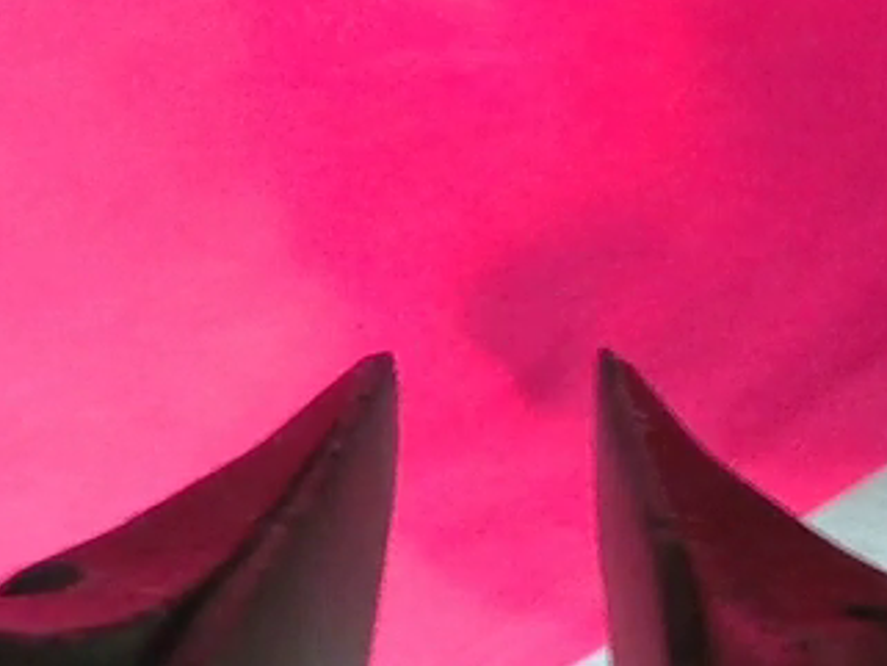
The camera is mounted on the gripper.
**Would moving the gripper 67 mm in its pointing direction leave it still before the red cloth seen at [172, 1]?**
No.

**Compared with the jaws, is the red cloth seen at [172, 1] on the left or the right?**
Left.

